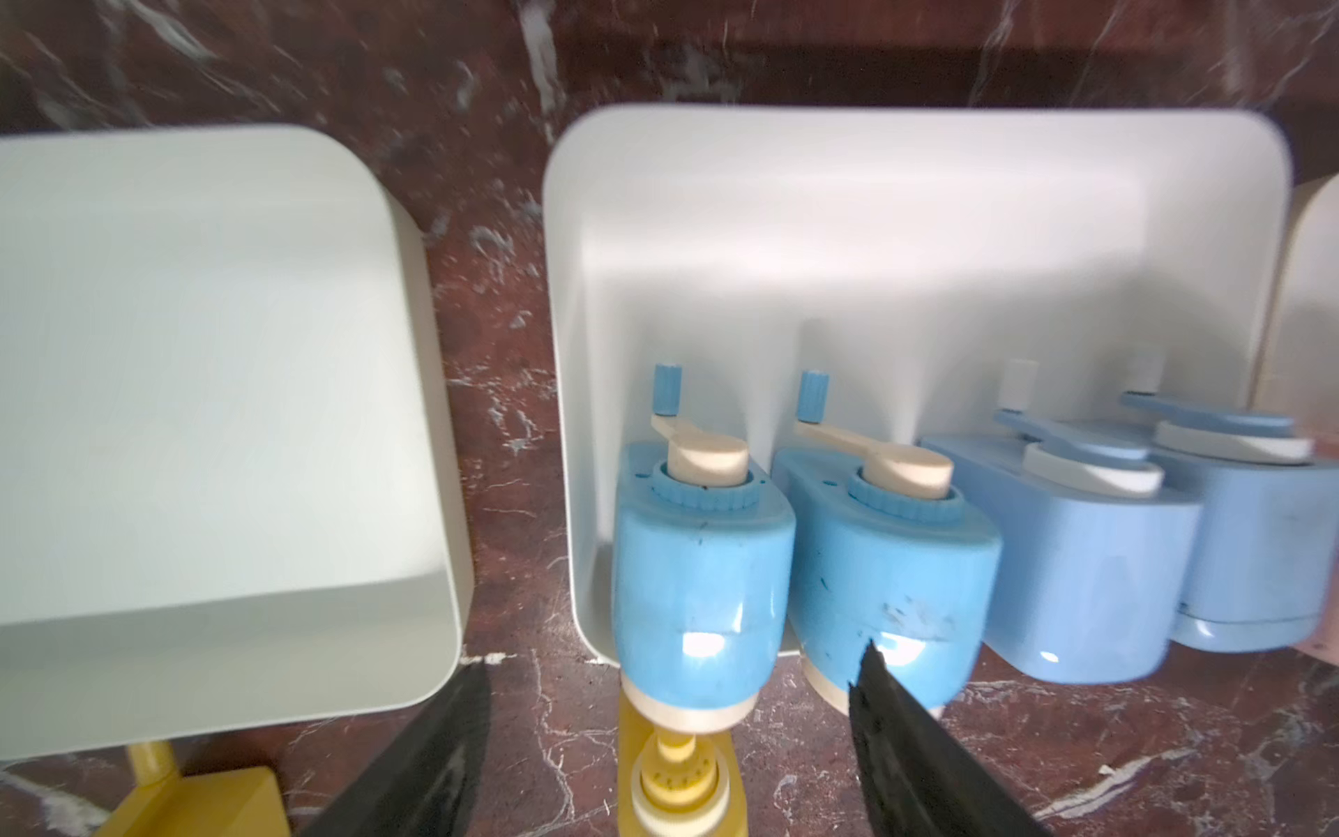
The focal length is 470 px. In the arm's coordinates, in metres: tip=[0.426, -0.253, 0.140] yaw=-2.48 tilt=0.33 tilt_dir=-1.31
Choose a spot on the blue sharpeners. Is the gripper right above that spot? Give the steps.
Blue sharpeners: pixel (699, 572)
Spot straight below the gripper: (652, 590)
Gap right in the image ≈ 0.012 m
Gap up in the image ≈ 0.006 m
Image right, in the arm's axes = (cos(yaw), sin(yaw)) = (cos(-2.48), sin(-2.48)) = (-0.789, -0.614)
Image up, in the arm's axes = (-sin(yaw), cos(yaw)) = (0.614, -0.789)
Move = gap right * image right + gap up * image up = 0.012 * (-0.789, -0.614) + 0.006 * (0.614, -0.789) = (-0.006, -0.012) m
Target = tip + move = (0.426, -0.253) + (-0.006, -0.012) = (0.420, -0.265) m
Length of the move = sqrt((-0.006)^2 + (-0.012)^2) = 0.013 m
Lined up (within 0.02 m)? 0.013 < 0.02, so yes
